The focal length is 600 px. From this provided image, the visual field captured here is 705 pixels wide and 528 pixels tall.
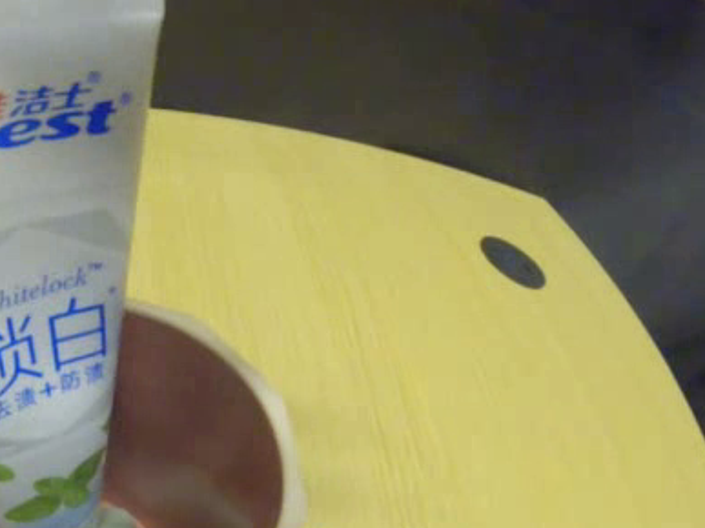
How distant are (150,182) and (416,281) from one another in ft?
0.542

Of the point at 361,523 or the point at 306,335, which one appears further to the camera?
the point at 306,335

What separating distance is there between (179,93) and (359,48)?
141mm

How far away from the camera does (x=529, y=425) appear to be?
29.2 centimetres

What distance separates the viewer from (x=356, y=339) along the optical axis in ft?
0.926

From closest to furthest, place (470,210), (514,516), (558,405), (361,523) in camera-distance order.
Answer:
(361,523) < (514,516) < (558,405) < (470,210)

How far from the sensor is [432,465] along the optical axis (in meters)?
0.241

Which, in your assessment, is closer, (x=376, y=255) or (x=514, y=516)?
(x=514, y=516)

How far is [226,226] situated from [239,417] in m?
0.217

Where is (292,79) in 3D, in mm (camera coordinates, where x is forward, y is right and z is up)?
(428, -29, 159)

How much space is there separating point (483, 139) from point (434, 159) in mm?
52

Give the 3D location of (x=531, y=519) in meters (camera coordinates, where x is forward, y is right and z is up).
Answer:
(0.244, 0.094, -0.120)

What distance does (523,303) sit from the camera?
38.7cm

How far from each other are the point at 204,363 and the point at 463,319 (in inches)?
9.52

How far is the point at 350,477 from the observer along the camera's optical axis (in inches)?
8.53

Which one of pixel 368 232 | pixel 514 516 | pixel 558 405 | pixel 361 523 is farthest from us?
pixel 368 232

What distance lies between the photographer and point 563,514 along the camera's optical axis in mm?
257

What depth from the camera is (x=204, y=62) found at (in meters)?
0.401

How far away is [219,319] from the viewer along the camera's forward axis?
0.256 metres

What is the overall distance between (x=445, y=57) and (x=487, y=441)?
0.319 m

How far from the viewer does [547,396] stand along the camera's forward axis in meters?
0.320

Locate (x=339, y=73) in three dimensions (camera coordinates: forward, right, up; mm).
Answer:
(432, 6, 165)

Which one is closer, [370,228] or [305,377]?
[305,377]
